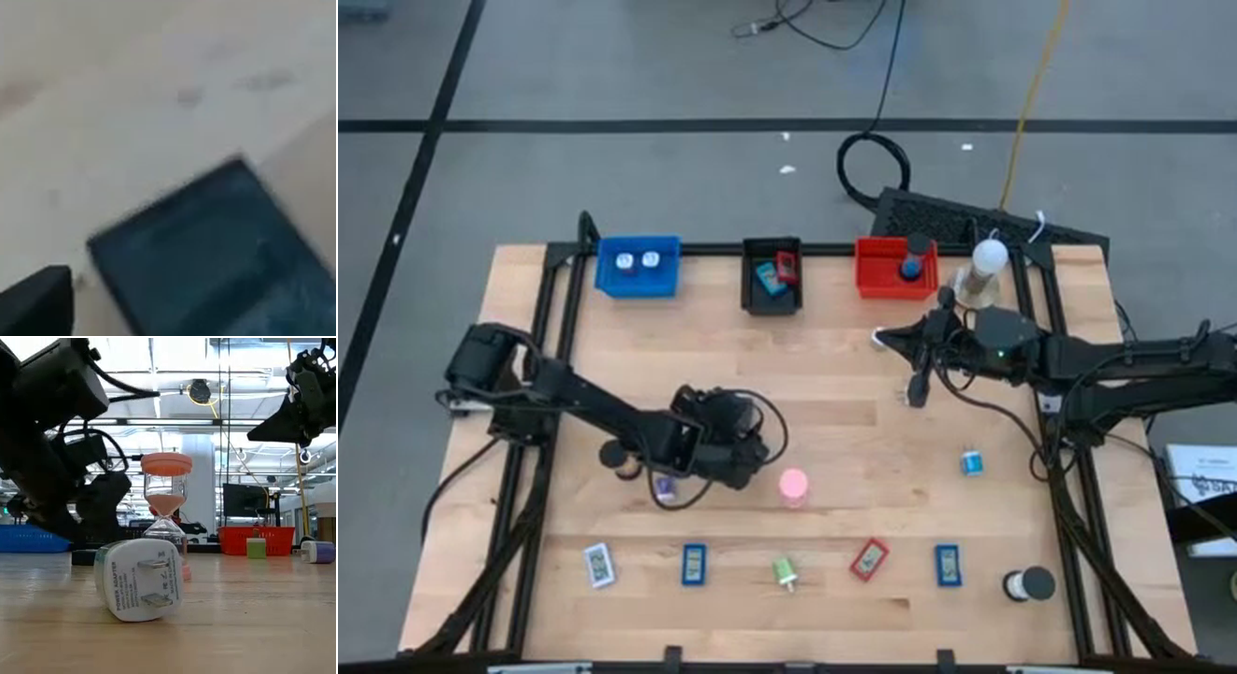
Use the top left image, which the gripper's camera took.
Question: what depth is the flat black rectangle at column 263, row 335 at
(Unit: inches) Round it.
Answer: 4 inches

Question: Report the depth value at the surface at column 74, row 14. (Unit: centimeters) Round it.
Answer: 16 centimeters

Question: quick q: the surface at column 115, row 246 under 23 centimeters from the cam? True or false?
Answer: true

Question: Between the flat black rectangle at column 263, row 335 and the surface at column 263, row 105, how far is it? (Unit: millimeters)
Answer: 58 millimeters

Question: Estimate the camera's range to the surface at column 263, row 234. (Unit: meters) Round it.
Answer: 0.11 meters

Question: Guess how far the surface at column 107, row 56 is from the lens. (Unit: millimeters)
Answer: 156 millimeters

